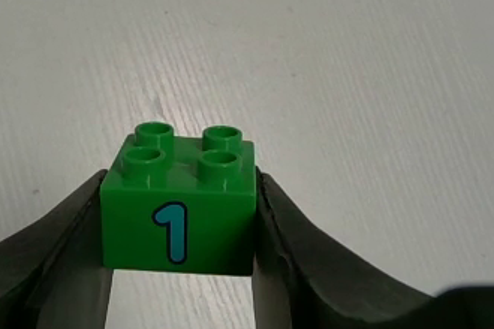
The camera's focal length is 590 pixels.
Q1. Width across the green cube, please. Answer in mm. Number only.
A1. 32

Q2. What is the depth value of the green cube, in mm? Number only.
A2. 120

